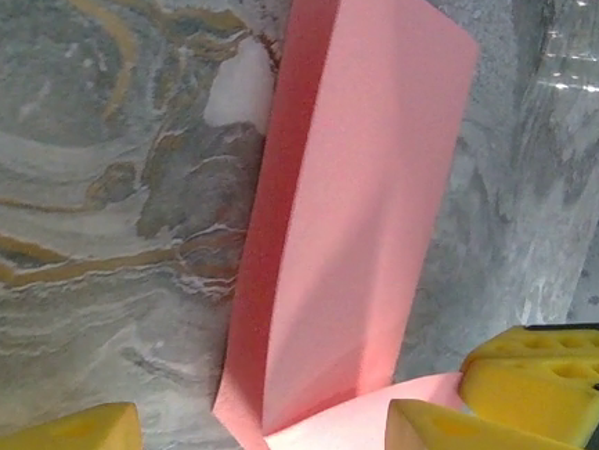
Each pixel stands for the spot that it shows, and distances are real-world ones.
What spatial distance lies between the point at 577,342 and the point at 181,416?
5.87 inches

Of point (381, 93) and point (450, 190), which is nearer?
point (381, 93)

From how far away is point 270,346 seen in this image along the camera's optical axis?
4.94 inches

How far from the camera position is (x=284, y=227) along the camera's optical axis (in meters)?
0.12

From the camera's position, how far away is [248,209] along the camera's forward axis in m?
0.12

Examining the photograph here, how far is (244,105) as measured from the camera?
10.5 centimetres

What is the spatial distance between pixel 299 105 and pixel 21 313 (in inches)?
2.69

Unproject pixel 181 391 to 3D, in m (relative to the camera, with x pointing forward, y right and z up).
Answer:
(0.114, -0.025, -0.036)

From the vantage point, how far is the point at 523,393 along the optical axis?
0.17 metres

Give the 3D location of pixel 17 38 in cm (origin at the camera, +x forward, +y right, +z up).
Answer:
(6.7, -3.6, 2.4)

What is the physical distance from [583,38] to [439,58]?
0.643ft

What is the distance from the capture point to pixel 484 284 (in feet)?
0.96

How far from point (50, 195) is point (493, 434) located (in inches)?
2.82

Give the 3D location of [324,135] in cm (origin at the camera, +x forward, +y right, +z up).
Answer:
(12.3, 0.5, 2.0)

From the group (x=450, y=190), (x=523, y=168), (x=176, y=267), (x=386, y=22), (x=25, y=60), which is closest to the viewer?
(x=25, y=60)

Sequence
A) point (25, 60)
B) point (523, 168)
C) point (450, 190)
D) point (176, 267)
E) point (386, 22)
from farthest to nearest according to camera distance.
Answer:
1. point (523, 168)
2. point (450, 190)
3. point (386, 22)
4. point (176, 267)
5. point (25, 60)

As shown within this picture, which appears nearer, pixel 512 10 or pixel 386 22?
pixel 386 22

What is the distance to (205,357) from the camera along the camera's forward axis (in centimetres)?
11.7

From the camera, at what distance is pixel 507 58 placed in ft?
0.72

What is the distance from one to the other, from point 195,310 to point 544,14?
21.6 centimetres

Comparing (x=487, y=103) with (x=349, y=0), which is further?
(x=487, y=103)

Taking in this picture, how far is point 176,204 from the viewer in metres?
0.10
